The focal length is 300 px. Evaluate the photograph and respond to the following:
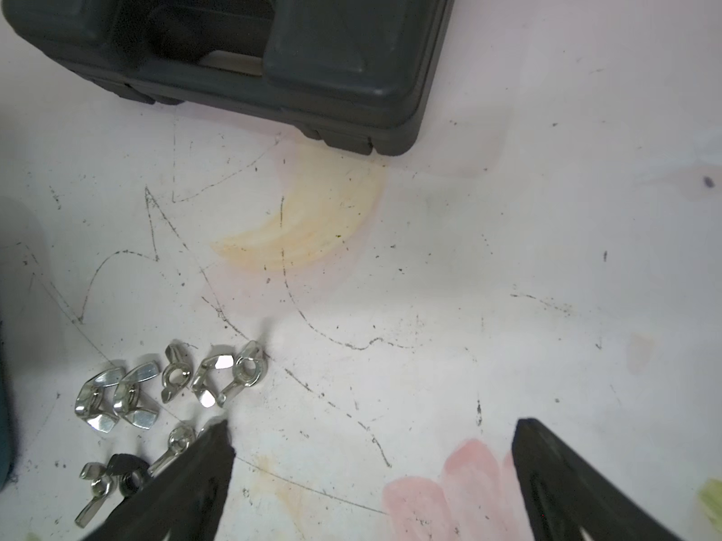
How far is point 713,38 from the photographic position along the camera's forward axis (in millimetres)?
155

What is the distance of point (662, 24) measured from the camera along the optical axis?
0.525 feet

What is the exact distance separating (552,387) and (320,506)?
146mm

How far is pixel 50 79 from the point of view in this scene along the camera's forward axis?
24.2cm

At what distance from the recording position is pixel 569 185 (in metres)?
0.17

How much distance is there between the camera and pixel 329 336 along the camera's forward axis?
18.6cm

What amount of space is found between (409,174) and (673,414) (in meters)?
0.18

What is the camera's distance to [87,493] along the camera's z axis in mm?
213

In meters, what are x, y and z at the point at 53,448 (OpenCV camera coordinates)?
(-0.213, 0.115, 0.220)

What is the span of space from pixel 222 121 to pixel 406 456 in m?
0.23

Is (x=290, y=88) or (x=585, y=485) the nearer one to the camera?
(x=585, y=485)

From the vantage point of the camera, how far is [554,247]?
0.16m

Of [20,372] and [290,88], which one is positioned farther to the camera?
[20,372]

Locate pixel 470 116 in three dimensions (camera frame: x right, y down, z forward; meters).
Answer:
(0.065, -0.086, 0.177)

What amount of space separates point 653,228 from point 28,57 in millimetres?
452

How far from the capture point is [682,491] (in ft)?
0.48

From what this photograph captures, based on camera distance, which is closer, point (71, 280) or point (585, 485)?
point (585, 485)

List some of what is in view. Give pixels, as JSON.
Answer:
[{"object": "black case", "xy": [247, 60]}]
